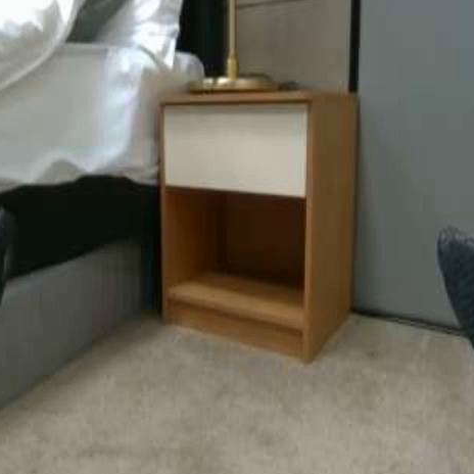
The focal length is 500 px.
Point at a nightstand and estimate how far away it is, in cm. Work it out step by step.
Position in the image: (256, 221)
Edges: (161, 224), (354, 224)
Apparent span = 354 - 161 = 193 px
True span ≈ 45.6 cm
Depth = focal length × true span / apparent span = 500 × 45.6 / 193 = 118.1 cm
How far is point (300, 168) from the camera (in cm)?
96.3
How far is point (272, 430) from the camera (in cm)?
82.6
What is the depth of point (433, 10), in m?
1.066
